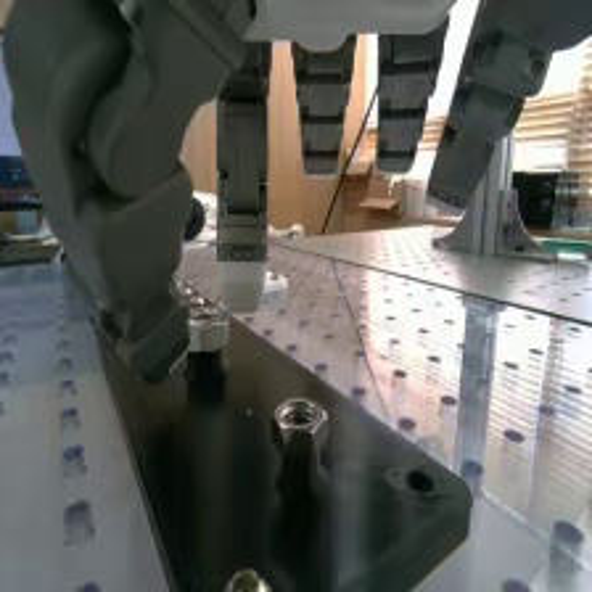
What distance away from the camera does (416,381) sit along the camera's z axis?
15.4cm

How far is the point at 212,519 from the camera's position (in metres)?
0.084

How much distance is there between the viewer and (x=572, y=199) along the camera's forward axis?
2.039m

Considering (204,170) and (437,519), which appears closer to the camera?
(437,519)

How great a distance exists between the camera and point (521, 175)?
7.038ft

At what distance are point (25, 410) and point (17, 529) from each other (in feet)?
0.193

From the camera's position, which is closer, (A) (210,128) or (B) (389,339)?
(B) (389,339)

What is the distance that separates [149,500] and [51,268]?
0.369 m

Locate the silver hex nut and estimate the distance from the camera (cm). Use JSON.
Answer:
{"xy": [207, 323], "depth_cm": 14.0}

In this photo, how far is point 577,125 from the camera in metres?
2.113

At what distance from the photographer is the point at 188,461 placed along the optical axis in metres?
0.102

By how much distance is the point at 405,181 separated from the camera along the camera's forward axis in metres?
2.985

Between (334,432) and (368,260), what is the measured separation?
12.37 inches

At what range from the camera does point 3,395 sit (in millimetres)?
147

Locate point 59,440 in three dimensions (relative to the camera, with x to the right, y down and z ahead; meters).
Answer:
(-0.081, 0.037, 0.121)

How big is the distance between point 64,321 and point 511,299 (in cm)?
30.9

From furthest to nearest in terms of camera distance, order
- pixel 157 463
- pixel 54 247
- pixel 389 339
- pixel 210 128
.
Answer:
pixel 210 128 → pixel 54 247 → pixel 389 339 → pixel 157 463

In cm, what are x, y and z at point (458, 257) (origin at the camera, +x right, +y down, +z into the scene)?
(18.9, -3.3, 43.0)
